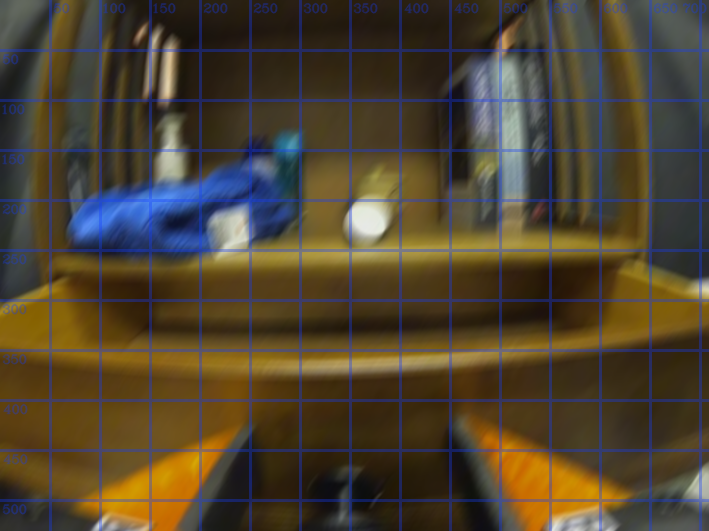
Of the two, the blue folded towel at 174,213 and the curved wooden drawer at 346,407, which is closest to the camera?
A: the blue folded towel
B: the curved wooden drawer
B: the curved wooden drawer
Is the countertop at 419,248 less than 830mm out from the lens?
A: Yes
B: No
A: Yes
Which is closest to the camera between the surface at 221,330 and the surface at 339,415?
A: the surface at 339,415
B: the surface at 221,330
A: the surface at 339,415
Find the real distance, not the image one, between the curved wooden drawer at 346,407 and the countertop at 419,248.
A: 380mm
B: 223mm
B: 223mm
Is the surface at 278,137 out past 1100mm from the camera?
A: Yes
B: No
B: No
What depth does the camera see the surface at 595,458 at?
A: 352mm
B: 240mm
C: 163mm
C: 163mm
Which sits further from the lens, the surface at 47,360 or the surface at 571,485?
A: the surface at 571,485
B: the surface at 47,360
B: the surface at 47,360
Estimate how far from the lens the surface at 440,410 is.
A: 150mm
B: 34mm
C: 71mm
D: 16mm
A: 150mm
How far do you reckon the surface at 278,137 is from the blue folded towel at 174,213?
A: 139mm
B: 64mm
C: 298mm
C: 298mm
